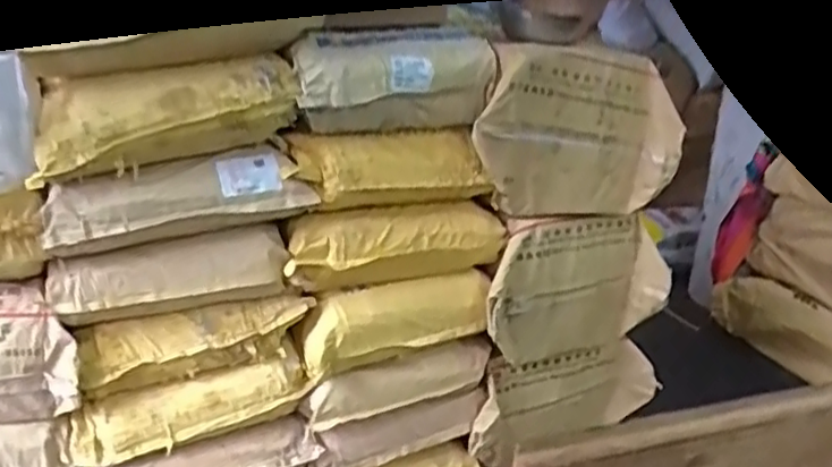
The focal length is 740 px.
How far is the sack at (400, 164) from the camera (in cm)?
139.9
